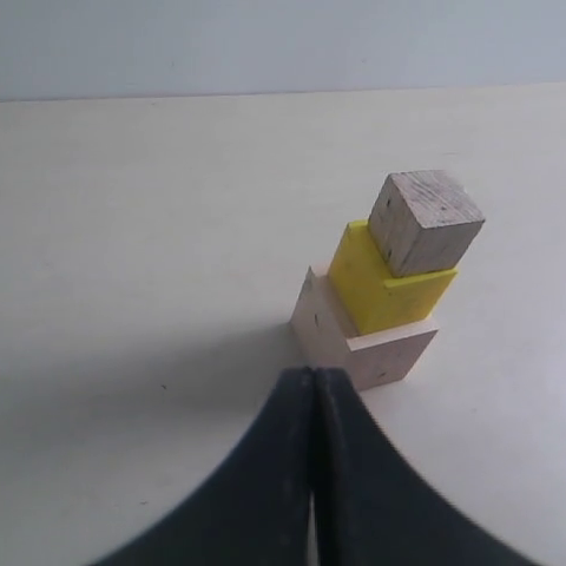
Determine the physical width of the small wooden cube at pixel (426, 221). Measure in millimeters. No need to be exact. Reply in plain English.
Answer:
Probably around 74 millimetres.
